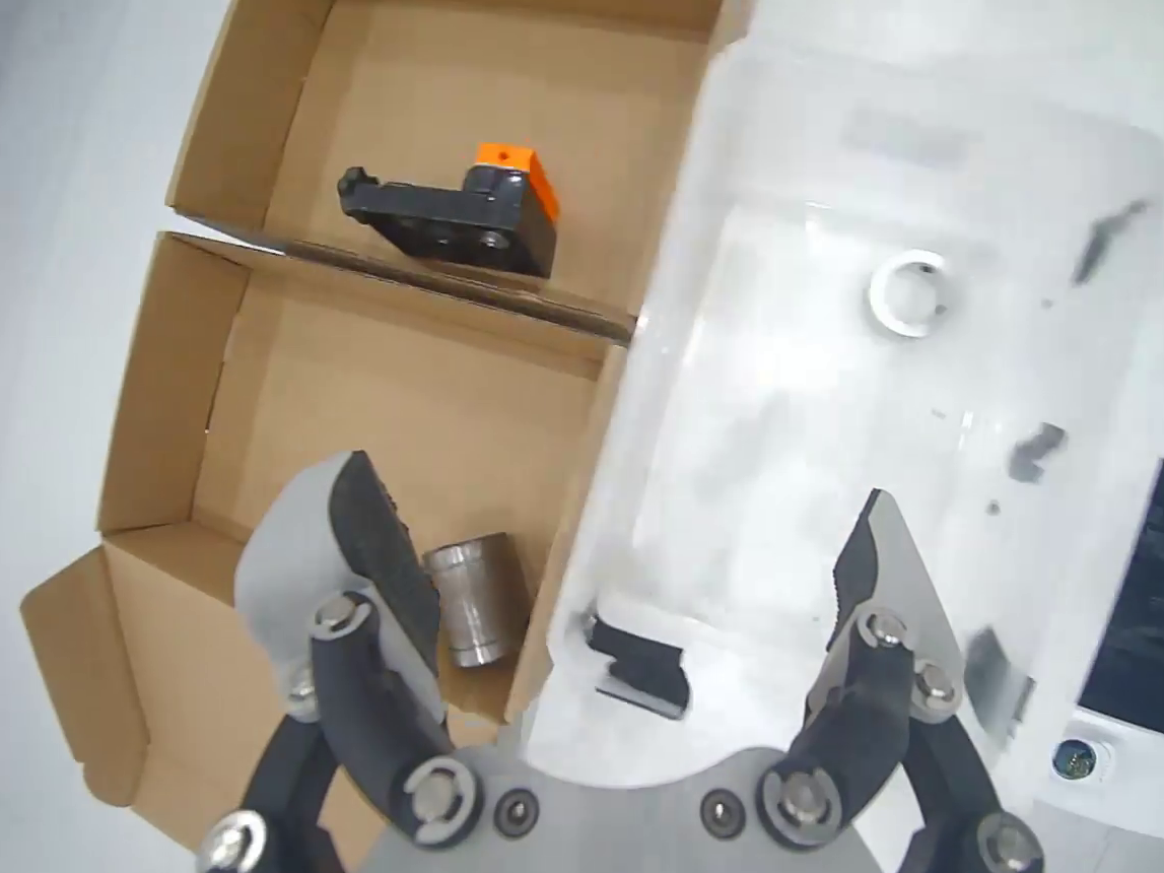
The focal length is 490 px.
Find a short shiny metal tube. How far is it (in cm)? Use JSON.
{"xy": [469, 603], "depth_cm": 27.7}
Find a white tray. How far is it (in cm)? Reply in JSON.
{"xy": [785, 437], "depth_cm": 29.3}
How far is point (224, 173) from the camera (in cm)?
30.8
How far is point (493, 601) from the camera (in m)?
0.282
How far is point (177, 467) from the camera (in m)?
0.336
